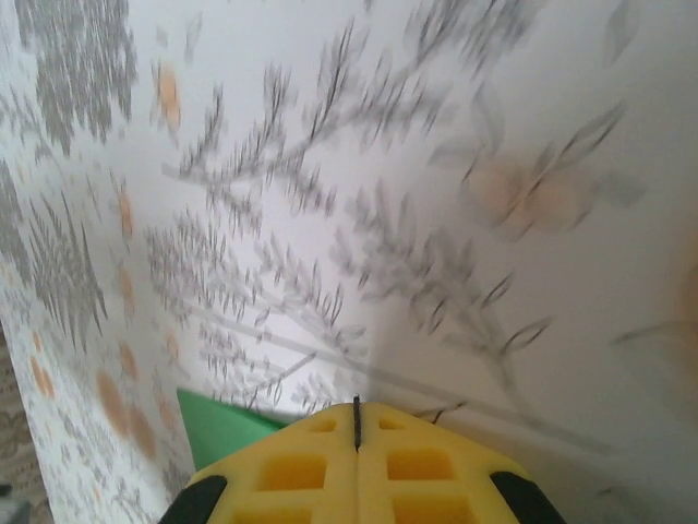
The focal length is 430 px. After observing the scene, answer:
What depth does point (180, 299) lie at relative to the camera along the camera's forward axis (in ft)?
0.49

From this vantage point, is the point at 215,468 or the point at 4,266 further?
the point at 4,266

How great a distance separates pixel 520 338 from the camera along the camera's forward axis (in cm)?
6.9

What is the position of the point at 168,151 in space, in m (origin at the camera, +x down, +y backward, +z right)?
(-0.035, -0.134, -0.058)

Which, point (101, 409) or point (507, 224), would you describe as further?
point (101, 409)

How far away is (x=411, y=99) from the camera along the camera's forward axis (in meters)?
0.07

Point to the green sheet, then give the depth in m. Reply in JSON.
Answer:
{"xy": [218, 432], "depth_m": 0.152}

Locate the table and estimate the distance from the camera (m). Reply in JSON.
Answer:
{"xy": [381, 164], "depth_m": 0.080}

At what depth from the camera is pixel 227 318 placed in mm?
132

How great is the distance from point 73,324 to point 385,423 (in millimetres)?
256

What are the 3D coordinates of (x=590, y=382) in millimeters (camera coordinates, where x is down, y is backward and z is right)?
(18, -63, 36)

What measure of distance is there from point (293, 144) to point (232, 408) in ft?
0.30

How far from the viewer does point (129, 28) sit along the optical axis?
5.29 inches

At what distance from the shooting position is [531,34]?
58 millimetres

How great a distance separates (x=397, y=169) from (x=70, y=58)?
17.0 centimetres

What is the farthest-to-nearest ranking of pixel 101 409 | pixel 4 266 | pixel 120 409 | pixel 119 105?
pixel 4 266 > pixel 101 409 > pixel 120 409 > pixel 119 105

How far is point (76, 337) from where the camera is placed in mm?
263

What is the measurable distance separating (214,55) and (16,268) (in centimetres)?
34.5

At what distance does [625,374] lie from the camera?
60 mm
